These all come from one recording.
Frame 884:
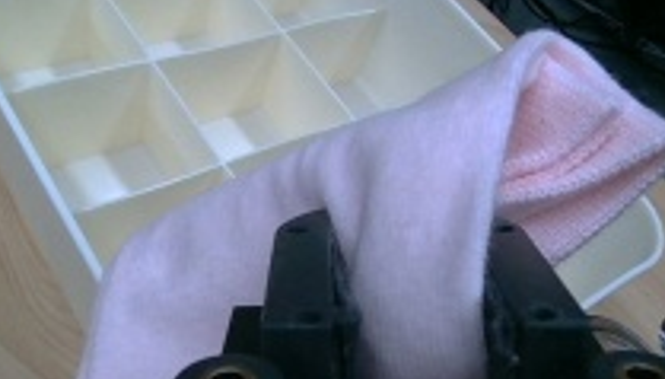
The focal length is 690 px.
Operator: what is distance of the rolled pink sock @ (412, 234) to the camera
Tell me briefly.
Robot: 3.5 inches, roughly.
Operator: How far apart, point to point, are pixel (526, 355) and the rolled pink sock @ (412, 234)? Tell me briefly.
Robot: Somewhere around 0.9 inches.
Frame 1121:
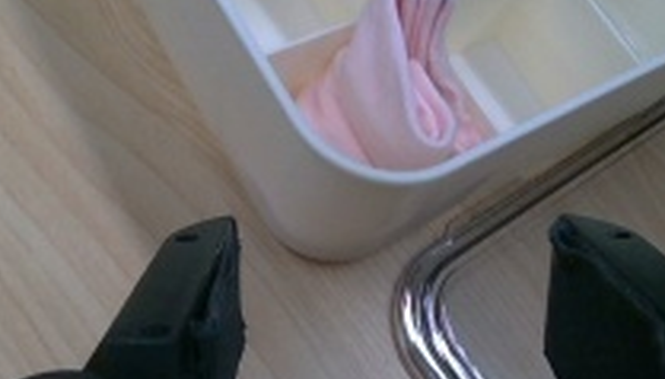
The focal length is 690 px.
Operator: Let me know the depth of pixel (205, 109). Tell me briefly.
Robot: Approximately 9.2 inches.
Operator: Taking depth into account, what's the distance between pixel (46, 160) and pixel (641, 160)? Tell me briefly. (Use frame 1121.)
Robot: Roughly 8.7 inches.
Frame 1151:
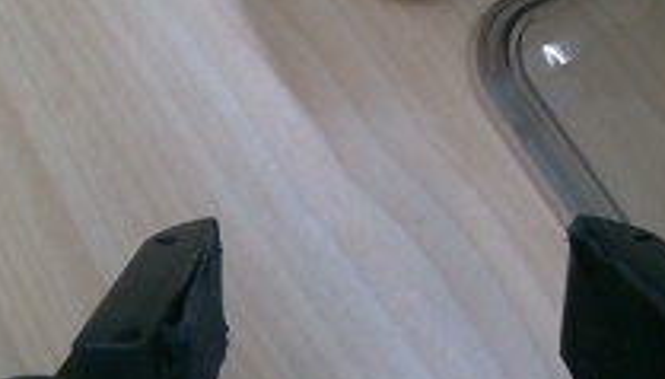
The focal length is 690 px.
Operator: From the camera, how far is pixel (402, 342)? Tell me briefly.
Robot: About 7.0 inches from the camera.
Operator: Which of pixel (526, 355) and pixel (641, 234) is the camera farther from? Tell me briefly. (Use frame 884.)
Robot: I think pixel (641, 234).
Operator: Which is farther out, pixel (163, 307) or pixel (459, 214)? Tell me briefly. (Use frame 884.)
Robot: I think pixel (163, 307).
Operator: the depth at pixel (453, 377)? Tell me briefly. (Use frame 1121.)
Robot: About 8.5 inches from the camera.
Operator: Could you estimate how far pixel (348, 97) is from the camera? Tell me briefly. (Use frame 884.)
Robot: Roughly 14.1 inches from the viewpoint.
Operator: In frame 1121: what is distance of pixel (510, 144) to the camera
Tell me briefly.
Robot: It's about 6.9 inches away.
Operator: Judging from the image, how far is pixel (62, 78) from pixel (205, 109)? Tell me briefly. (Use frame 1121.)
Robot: Somewhere around 1.9 inches.
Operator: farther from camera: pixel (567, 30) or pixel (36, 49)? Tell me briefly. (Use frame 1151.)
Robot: Pixel (567, 30) is further away.
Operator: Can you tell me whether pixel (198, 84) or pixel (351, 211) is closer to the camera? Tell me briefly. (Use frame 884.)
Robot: I'd say pixel (351, 211).
